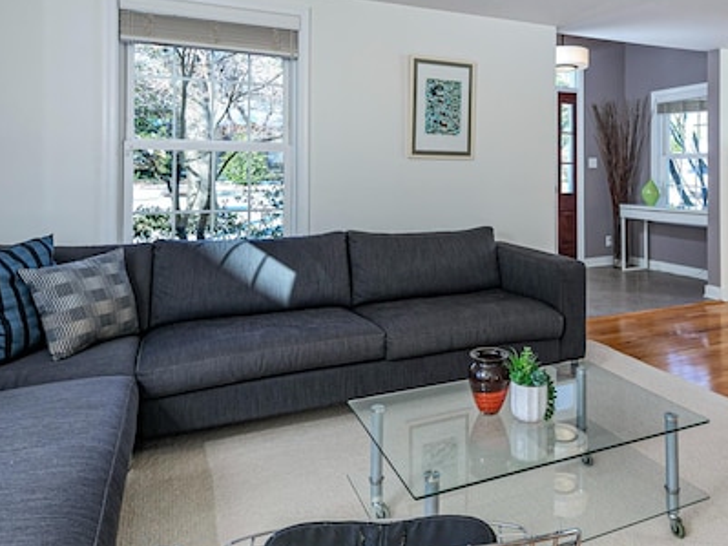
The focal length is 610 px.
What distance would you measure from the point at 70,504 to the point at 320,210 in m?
2.53

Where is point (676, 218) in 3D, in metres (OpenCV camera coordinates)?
(3.32, -0.58, 6.07)

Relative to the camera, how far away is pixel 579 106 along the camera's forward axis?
6.90m

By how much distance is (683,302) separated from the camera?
5.03m

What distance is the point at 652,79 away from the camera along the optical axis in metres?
6.59

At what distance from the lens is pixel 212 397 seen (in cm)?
258

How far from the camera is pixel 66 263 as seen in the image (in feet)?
9.11

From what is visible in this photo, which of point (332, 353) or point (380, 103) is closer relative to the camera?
point (332, 353)

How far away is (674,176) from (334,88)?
15.4 ft

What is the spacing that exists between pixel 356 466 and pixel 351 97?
2.24 metres

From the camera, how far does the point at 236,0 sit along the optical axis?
136 inches

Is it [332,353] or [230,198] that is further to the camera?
[230,198]

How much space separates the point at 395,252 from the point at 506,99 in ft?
5.01

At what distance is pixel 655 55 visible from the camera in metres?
6.51

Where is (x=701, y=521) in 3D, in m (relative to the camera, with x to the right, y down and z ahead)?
(1.08, 0.80, 1.85)

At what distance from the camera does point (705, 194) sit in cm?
620

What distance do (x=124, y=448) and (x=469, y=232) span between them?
2.30 m

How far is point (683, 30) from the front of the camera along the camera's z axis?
4.17 metres

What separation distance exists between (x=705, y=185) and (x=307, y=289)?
16.9ft

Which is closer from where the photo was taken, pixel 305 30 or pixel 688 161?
pixel 305 30

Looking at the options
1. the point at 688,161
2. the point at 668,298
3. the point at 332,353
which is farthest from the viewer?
the point at 688,161

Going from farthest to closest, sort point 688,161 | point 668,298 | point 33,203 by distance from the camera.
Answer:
point 688,161 → point 668,298 → point 33,203

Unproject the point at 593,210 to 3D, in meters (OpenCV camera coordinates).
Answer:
(2.80, -0.75, 7.07)
